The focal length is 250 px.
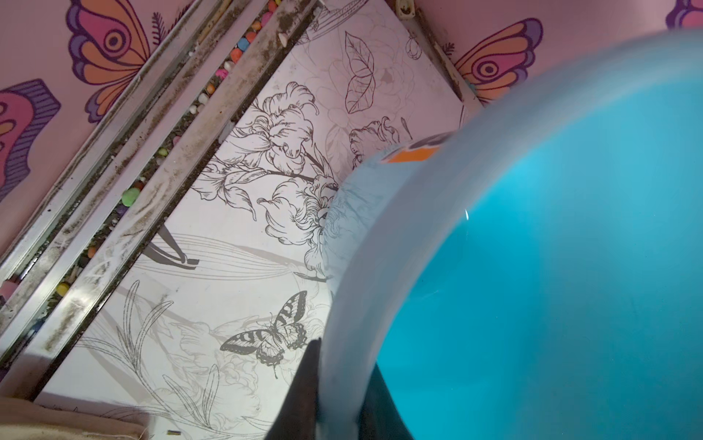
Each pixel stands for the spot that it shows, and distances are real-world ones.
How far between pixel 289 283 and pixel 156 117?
0.174 metres

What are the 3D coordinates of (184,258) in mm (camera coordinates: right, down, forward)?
(-132, 34, 210)

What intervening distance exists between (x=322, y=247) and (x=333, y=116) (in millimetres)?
117

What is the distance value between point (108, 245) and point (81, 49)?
0.431ft

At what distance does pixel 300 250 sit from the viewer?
24.1 cm

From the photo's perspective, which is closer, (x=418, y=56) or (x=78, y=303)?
(x=78, y=303)

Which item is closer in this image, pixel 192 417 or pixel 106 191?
pixel 106 191

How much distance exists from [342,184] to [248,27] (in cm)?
14.6

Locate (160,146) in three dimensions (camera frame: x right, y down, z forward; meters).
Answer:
(-0.146, -0.052, 0.200)

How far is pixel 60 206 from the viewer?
19.1 cm

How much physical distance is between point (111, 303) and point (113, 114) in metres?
0.141

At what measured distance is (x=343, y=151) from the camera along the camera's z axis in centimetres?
24.0

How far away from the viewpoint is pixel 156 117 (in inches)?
7.87

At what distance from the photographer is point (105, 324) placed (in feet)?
0.652

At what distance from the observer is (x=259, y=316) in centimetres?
23.8

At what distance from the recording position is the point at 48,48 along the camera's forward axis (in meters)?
0.152

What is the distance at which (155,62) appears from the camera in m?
0.196

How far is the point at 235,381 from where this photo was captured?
0.788ft

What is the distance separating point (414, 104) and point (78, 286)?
0.332 metres

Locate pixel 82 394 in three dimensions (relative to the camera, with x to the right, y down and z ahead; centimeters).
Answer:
(-21.0, 13.7, 20.1)

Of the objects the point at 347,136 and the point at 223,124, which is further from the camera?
the point at 347,136
